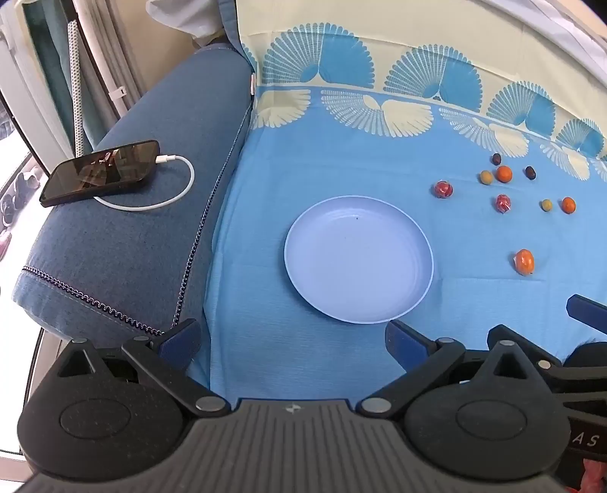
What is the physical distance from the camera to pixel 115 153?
0.893 feet

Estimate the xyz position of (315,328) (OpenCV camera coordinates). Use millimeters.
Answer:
(23, 88, 324)

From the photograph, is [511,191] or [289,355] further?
[511,191]

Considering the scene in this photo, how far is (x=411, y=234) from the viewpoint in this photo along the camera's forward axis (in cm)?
37.5

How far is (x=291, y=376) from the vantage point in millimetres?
295

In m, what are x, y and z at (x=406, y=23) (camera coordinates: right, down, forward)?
(0.249, -0.515, 0.437)

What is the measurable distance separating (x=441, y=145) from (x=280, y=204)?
0.373 meters

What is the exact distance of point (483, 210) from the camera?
0.411 metres

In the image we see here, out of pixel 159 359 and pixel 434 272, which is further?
pixel 434 272

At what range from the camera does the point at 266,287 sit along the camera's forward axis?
0.354 metres

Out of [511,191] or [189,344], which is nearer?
[189,344]

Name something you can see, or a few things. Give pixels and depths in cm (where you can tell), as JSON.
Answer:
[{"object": "blue cloth", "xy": [265, 265], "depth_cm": 37.1}, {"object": "pale plate", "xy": [303, 265], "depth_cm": 36.2}, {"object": "phone", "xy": [101, 173], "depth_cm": 25.3}, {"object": "white cable", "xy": [192, 173]}]

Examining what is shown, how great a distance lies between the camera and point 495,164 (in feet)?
1.539

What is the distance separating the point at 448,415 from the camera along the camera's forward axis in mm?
51

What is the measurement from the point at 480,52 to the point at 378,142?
39.6 cm

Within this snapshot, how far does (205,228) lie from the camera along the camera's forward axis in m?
0.372

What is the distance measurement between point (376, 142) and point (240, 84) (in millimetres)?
302

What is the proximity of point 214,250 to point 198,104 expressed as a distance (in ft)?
0.780
